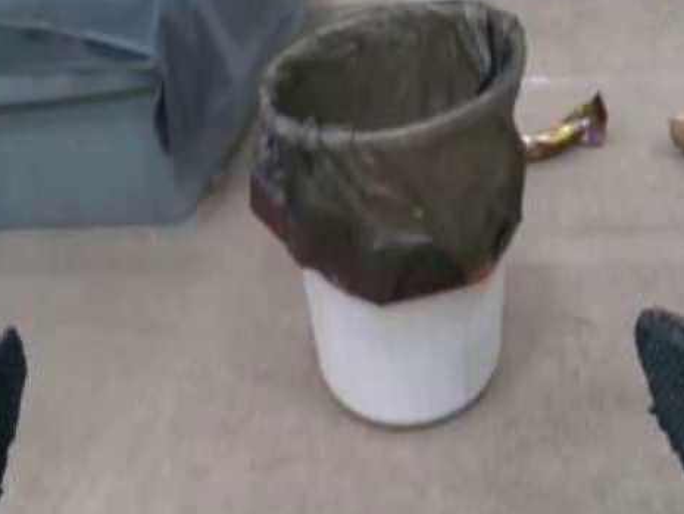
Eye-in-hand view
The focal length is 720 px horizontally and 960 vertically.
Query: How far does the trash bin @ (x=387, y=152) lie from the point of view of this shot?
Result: Roughly 56.5 centimeters from the viewpoint.
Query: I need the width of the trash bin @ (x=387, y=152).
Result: 23.8 centimeters or so.
